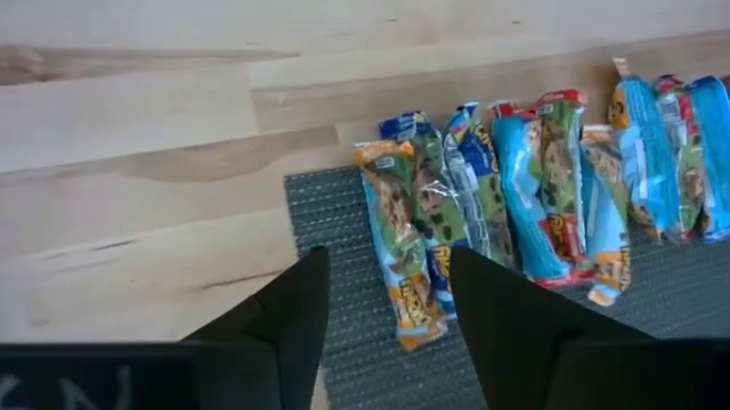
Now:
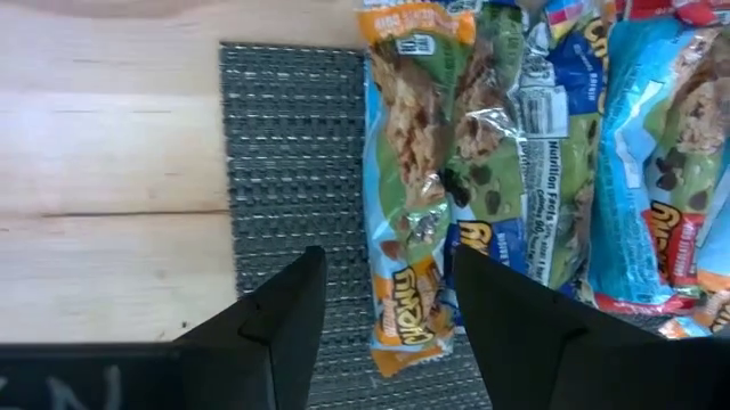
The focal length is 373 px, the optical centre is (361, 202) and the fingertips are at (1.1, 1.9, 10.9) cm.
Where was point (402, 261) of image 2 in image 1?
[403, 275]
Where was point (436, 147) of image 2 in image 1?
[406, 209]
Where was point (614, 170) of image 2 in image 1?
[515, 200]
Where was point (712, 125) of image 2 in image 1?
[561, 165]
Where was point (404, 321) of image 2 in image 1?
[412, 310]
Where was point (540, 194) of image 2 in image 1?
[476, 223]
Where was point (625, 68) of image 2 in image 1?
[503, 145]
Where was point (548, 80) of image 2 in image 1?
[461, 161]
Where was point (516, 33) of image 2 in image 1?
[435, 144]
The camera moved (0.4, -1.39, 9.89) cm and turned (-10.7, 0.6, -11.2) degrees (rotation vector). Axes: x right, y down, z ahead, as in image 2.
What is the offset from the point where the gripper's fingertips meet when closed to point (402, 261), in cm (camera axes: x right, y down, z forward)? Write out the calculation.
Same point in image 1: (403, 275)
Lens distortion: small
Corrected for the turn = (403, 275) rotated by (10.7, -0.6, 11.2) degrees = (390, 211)
Disparity in y = 211 - 261 = -50 px
Pixels from centre = 211 - 202 = 9 px
Depth = (focal length × move down - pixels from centre × move ahead) / disparity = (373 × (-1.39) - 9 × 9.89) / (-50) = (-518.47 - 89.01) / (-50) = -607.48 / (-50) = 12.1 cm
Right of the camera = (x - centre x) × depth / focal length = (402 - 361) × 12.1 / 373 = 1.3 cm
Down from the camera = (y - centre y) × depth / focal length = (261 - 202) × 12.1 / 373 = 1.9 cm
Offset = (right, down, depth) - fingertips = (1.3, 1.9, 12.1) - (1.1, 1.9, 10.9) = (0.2, 0.0, 1.2) cm
Between the fingers? maybe
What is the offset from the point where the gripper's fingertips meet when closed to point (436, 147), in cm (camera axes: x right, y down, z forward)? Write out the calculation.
Same point in image 1: (406, 209)
Lens distortion: small
Corrected for the turn = (406, 209) rotated by (10.7, -0.6, 11.2) degrees = (407, 148)
Disparity in x = 407 - 436 = -29 px
Pixels from centre = 407 - 361 = 46 px
Depth = (focal length × move right - pixels from centre × move ahead) / disparity = (373 × 0.4 - 46 × 9.89) / (-29) = (149.2 - 454.94) / (-29) = -305.74 / (-29) = 10.5 cm
Right of the camera = (x - centre x) × depth / focal length = (436 - 361) × 10.5 / 373 = 2.1 cm
Down from the camera = (y - centre y) × depth / focal length = (147 - 202) × 10.5 / 373 = -1.5 cm
Offset = (right, down, depth) - fingertips = (2.1, -1.5, 10.5) - (1.1, 1.9, 10.9) = (1.0, -3.4, -0.4) cm
Between the fingers? no
